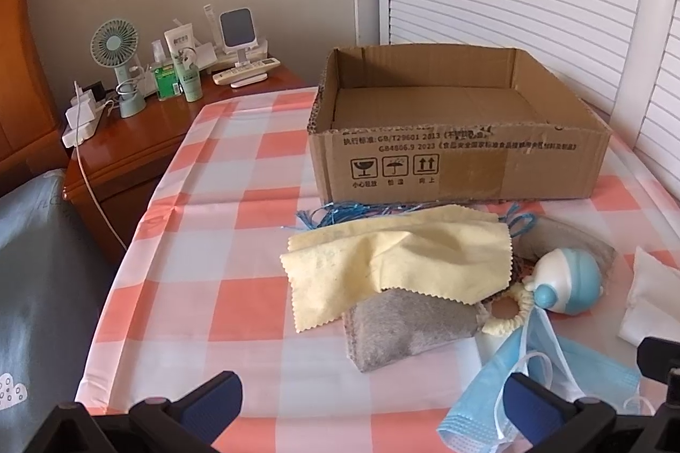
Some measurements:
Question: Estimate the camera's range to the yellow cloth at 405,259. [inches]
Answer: 9.8 in.

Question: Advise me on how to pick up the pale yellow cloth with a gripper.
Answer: Pinch a raised fold of the cloth and lift slowly so the items underneath aren't dragged along.

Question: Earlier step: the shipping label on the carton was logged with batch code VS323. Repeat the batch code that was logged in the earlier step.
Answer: Batch code VS323

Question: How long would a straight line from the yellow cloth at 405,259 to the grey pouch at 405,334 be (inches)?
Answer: 1.9 in.

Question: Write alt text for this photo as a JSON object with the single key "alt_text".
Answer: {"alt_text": "An open cardboard box on a checked tablecloth, with a yellow cloth, grey pouches and a light blue face mask in front of it."}

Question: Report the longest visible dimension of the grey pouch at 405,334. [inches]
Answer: 3.1 in.

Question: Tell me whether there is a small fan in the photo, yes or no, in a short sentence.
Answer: Yes, a small green fan stands on the wooden surface at the upper left.

